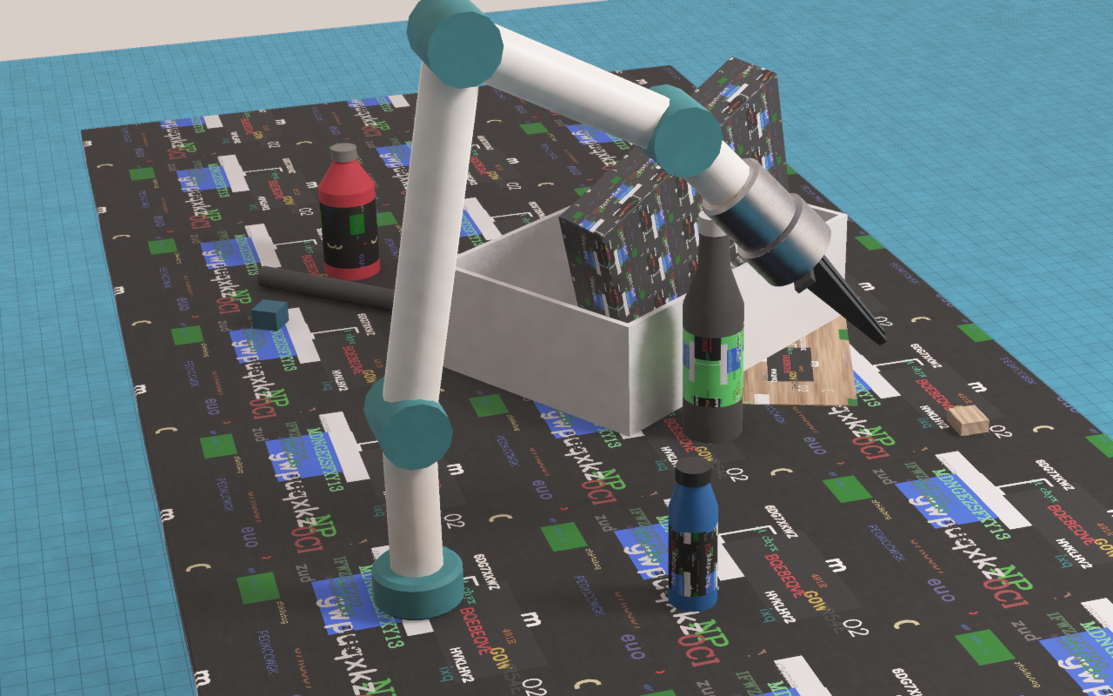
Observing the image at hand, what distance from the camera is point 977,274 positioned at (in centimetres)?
447.6

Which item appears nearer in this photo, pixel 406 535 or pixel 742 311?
pixel 406 535

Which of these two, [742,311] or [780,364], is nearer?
[742,311]

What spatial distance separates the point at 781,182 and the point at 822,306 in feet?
0.50

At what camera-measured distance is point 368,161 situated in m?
2.72

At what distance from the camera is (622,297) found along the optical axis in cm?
197.0

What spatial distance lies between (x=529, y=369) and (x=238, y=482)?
32.6 centimetres

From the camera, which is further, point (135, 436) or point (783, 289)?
point (135, 436)

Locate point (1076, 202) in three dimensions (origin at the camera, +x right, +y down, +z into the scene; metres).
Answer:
(1.287, -0.361, 4.869)

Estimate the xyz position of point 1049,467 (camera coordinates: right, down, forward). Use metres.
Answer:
(0.473, 0.115, 1.885)

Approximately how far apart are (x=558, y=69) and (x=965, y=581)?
1.887 feet

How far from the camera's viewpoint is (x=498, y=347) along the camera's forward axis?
6.716 ft

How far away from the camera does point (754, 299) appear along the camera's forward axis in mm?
2068

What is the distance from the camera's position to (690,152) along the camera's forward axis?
62.80 inches

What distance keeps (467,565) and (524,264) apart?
20.03 inches

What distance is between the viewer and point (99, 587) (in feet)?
10.99

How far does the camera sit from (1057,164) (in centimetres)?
511.4

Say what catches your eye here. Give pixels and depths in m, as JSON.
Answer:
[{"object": "bottle", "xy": [692, 538], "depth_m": 1.641}]
